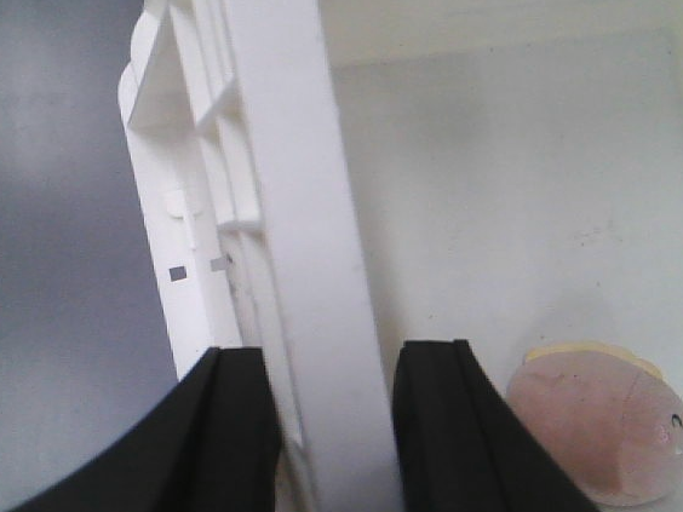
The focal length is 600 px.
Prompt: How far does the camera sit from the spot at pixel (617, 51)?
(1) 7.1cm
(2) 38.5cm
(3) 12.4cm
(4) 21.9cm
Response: 2

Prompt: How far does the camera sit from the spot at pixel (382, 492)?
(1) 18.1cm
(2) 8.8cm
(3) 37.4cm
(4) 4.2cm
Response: 2

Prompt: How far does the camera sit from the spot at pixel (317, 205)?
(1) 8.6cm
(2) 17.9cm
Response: 1

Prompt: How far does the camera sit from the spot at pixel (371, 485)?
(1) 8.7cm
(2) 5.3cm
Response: 1

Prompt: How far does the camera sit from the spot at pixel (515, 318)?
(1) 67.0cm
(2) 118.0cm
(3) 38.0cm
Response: 3

